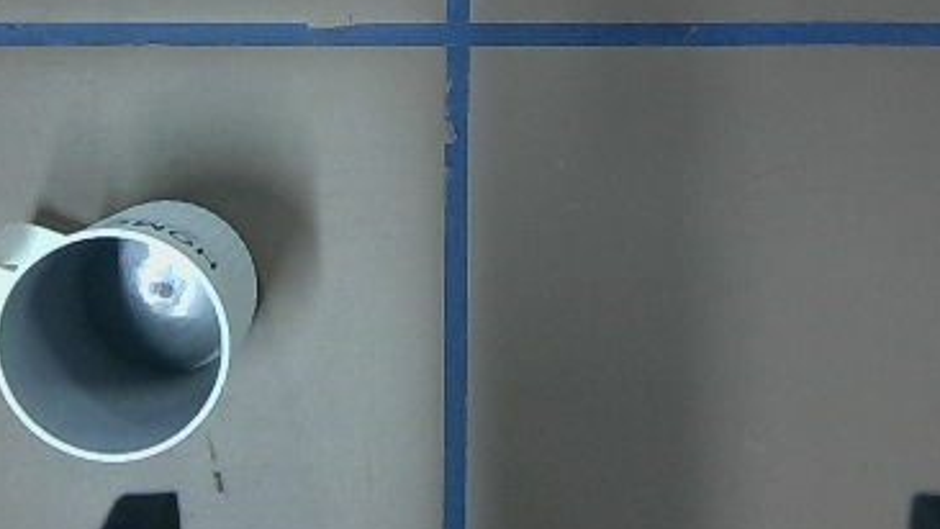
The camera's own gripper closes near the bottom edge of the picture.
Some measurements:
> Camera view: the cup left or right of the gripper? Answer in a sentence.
The side of the gripper that the cup is on is the left.
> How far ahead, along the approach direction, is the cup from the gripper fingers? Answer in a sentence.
The approach depth from the fingertips to the cup is about 0.347 meters.
